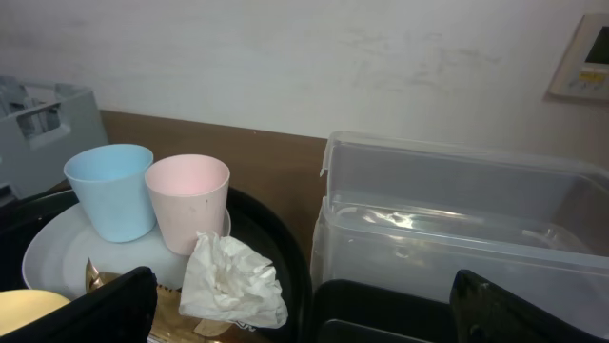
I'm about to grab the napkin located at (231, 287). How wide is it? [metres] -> That'd be about 0.071 m.
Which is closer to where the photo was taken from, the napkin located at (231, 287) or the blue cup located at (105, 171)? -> The napkin is the nearer one.
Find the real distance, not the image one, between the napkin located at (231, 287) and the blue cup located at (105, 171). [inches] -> They're about 8.2 in apart.
